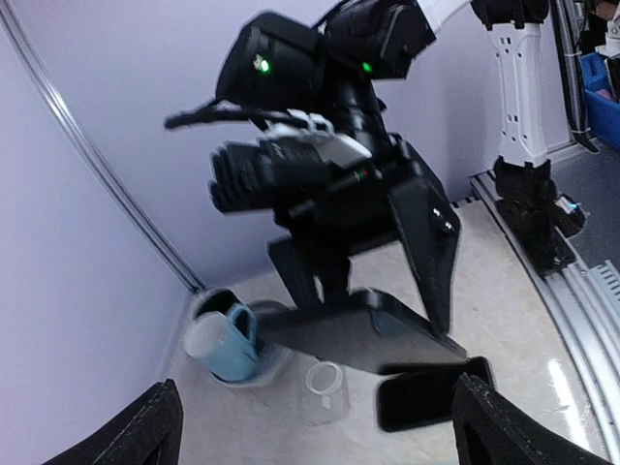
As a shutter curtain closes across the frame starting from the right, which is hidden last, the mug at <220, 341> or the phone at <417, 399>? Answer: The mug
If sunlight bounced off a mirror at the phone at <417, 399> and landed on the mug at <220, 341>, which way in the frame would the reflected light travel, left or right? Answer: Left
